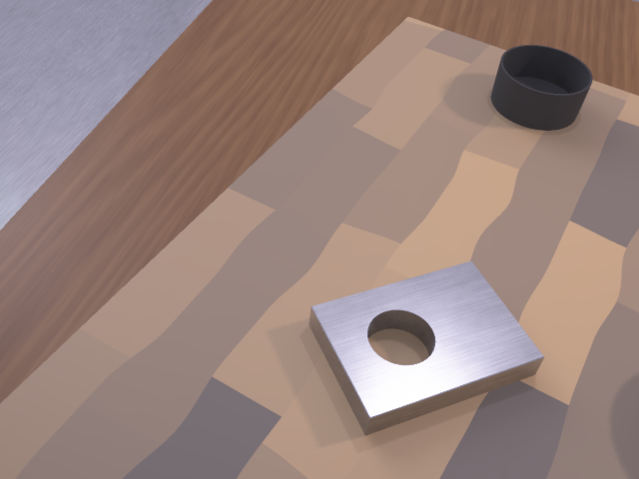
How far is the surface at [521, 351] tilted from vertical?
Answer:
90 deg.
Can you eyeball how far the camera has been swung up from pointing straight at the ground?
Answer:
45 deg.
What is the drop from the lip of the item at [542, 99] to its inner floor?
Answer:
3 cm.
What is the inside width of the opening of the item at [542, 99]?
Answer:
7 cm.
